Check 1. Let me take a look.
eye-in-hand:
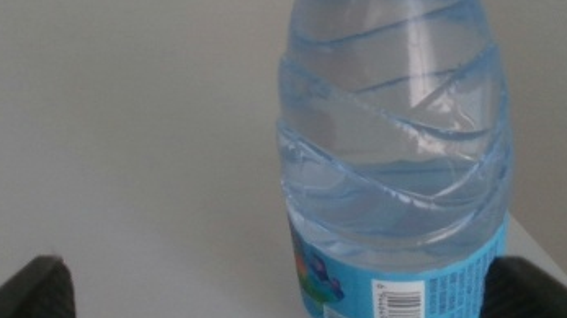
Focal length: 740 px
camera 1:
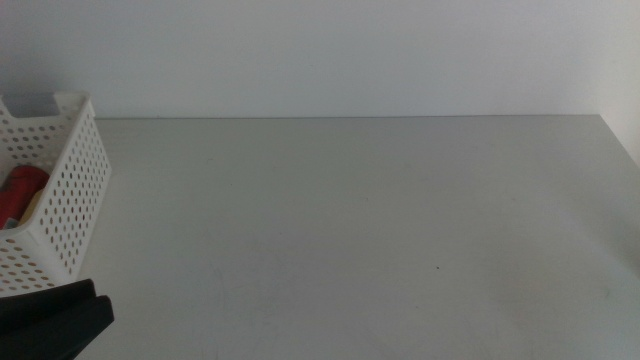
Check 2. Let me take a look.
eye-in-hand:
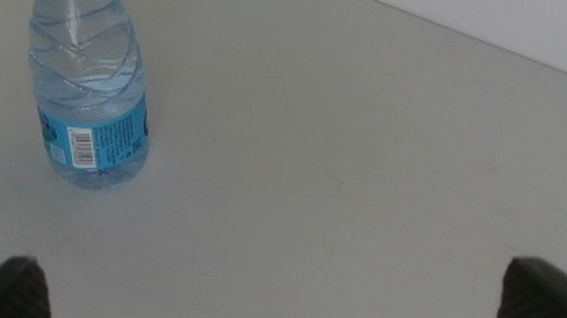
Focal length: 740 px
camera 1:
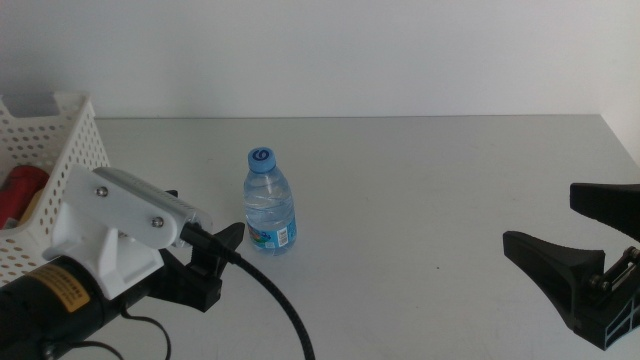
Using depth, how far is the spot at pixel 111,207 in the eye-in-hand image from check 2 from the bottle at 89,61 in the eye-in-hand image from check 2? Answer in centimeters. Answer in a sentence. The direct distance between the spot at pixel 111,207 in the eye-in-hand image from check 2 and the bottle at 89,61 in the eye-in-hand image from check 2 works out to 10.6 centimetres.
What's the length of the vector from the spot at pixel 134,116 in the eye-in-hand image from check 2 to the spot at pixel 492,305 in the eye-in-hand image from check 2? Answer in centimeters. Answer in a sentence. The estimated distance from the spot at pixel 492,305 in the eye-in-hand image from check 2 to the spot at pixel 134,116 in the eye-in-hand image from check 2 is 23.4 centimetres.
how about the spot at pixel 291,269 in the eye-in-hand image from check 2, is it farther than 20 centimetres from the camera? yes
